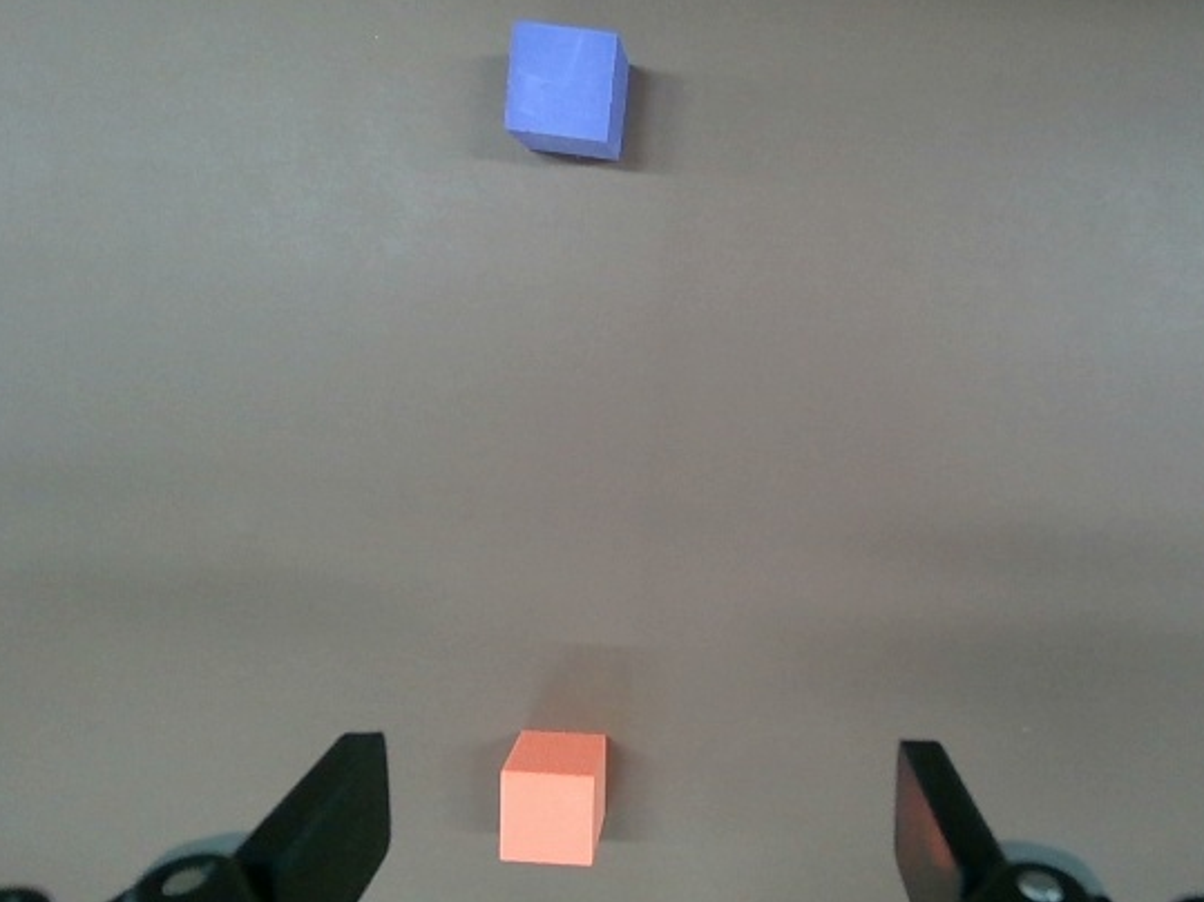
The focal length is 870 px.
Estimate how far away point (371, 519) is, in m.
0.586
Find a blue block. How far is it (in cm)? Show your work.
Position in the image: (564, 70)
Endpoints: (560, 152), (574, 28)
Size in the image = sqrt((574 - 560)**2 + (152 - 28)**2) = 125 px
Physical size ~ 6.8 cm
Depth = focal length * physical size / size in the image = 870 * 6.8 / 125 = 47.3 cm
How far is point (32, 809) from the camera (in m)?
0.618
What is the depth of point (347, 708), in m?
0.606
